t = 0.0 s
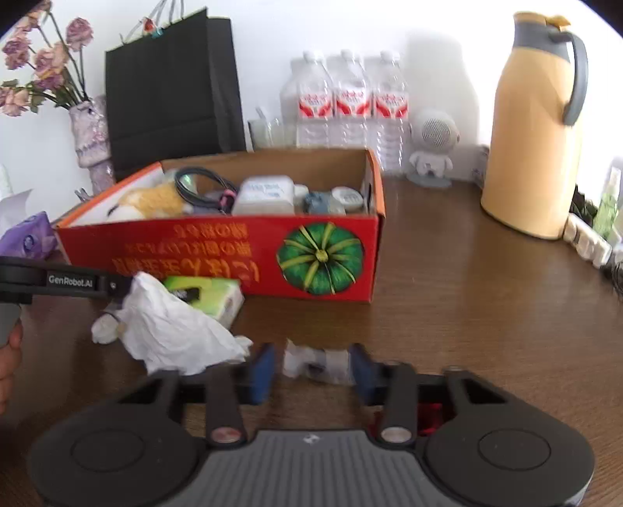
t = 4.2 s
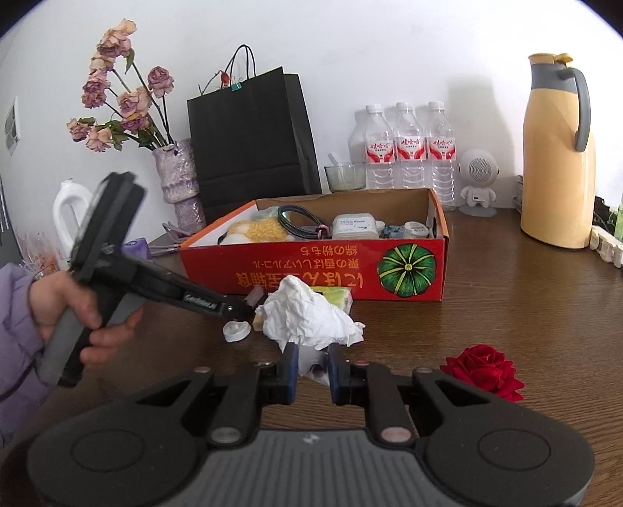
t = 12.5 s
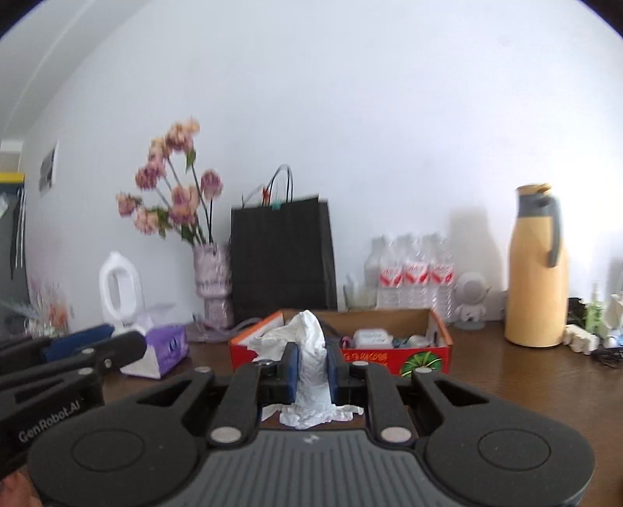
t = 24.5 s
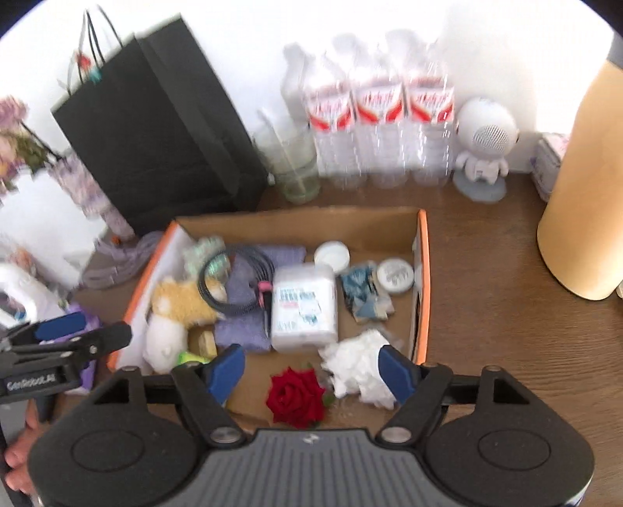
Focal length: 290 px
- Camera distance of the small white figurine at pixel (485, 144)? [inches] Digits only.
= 10.7
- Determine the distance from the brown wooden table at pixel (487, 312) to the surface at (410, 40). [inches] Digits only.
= 12.1
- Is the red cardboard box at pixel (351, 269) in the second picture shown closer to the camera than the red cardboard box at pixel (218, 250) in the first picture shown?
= No
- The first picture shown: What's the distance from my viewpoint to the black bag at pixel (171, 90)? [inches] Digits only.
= 13.9
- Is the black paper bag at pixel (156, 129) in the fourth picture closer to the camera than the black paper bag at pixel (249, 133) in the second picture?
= Yes
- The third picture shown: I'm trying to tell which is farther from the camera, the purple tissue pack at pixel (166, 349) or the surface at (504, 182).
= surface at (504, 182)
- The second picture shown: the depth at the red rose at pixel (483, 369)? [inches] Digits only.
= 5.8
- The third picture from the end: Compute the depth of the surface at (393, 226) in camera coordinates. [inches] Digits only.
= 16.7
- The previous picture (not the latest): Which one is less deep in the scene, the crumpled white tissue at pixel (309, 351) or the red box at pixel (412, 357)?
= crumpled white tissue
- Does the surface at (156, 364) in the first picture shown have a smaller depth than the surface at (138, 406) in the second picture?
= No
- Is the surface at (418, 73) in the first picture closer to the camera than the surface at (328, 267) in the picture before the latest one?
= Yes
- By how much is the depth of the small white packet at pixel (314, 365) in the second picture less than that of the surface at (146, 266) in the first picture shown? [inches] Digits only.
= 3.4
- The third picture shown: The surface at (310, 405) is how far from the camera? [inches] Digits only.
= 5.1
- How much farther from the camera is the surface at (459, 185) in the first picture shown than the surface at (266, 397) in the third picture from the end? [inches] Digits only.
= 14.0
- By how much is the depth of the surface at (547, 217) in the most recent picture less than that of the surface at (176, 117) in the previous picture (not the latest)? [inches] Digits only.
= 24.0
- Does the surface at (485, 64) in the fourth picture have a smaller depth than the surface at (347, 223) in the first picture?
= No
